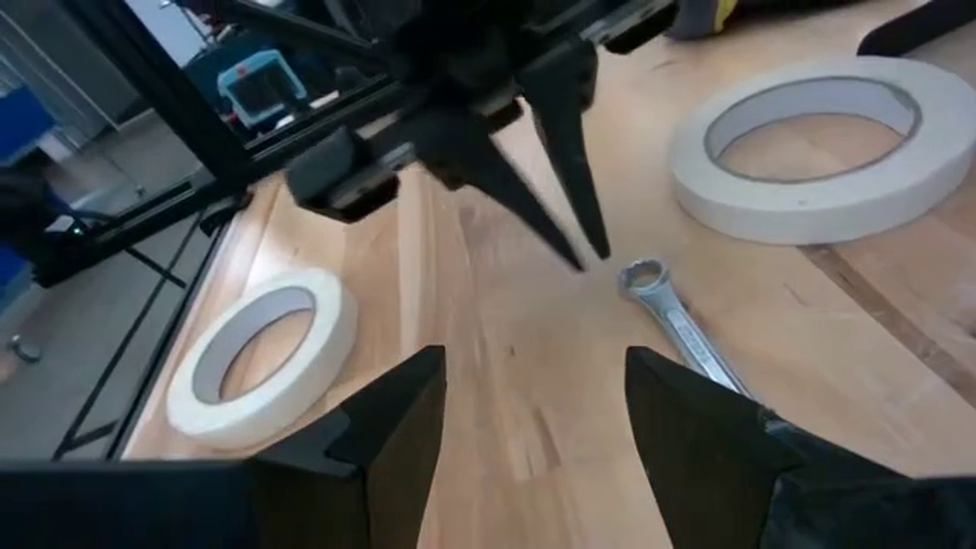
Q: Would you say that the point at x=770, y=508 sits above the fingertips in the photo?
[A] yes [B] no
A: [B]
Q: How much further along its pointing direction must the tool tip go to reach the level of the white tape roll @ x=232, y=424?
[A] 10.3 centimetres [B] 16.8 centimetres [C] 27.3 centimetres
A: [A]
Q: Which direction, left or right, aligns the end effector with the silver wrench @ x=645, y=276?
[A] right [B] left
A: [A]
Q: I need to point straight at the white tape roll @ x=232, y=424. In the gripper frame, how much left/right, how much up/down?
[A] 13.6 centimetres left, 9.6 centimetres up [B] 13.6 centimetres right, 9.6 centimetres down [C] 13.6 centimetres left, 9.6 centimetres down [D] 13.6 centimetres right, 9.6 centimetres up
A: [C]
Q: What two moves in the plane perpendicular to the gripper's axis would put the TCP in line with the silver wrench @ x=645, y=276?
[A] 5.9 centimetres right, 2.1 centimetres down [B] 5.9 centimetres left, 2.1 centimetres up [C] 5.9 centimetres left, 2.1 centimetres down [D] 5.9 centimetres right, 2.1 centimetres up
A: [A]
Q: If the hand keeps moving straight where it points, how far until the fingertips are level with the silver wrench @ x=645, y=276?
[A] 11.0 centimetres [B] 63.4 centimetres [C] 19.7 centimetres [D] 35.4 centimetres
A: [A]
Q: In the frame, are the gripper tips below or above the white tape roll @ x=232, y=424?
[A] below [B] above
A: [B]
